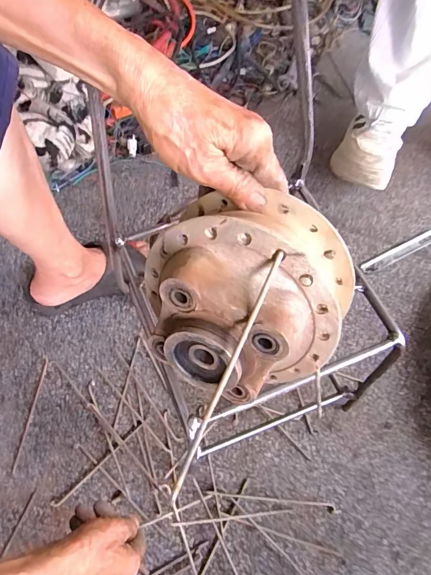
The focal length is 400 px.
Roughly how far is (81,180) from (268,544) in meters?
0.68

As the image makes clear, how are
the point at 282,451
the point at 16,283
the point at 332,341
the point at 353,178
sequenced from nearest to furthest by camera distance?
the point at 332,341, the point at 282,451, the point at 16,283, the point at 353,178

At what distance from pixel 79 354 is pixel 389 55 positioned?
2.259ft

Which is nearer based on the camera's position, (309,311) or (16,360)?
(309,311)

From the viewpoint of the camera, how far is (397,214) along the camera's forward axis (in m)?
0.78

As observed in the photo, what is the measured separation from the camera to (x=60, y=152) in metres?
0.66

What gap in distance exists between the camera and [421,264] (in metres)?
0.74

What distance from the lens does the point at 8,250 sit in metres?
0.67

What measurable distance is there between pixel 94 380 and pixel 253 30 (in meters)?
0.80

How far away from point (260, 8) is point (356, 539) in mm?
1061

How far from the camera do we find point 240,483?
1.729ft

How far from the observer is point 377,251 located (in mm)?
733

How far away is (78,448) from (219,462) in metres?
0.20

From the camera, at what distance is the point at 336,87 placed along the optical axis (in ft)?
3.10

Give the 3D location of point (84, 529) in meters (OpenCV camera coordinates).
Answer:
(-0.121, 0.222, 0.333)

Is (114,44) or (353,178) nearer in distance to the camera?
(114,44)

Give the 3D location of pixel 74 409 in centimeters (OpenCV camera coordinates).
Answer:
(-21.1, 18.2, 55.0)

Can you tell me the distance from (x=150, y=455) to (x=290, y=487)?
0.20 m

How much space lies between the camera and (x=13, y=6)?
233 millimetres

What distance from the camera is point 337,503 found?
530 mm

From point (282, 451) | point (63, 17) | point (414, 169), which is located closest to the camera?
point (63, 17)

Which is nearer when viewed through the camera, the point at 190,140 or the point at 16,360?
the point at 190,140

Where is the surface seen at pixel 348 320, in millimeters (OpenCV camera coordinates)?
(210, 59, 667)
